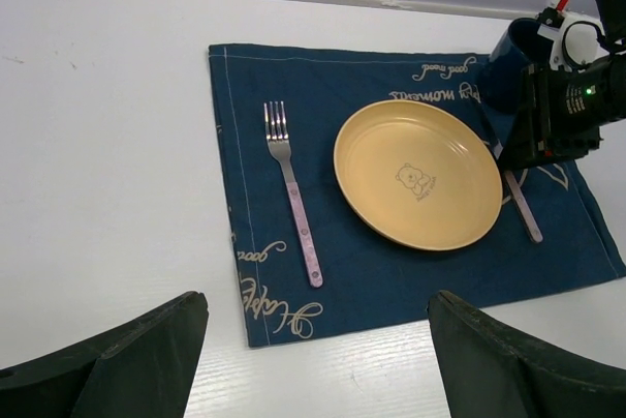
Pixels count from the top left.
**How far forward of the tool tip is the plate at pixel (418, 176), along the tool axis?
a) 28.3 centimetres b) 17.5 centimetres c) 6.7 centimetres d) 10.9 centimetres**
a

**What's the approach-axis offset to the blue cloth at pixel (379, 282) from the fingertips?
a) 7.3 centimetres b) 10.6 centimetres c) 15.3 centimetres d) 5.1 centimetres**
c

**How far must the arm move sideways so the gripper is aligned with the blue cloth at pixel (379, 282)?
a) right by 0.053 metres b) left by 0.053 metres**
a

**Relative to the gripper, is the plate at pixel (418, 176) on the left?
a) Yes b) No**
b

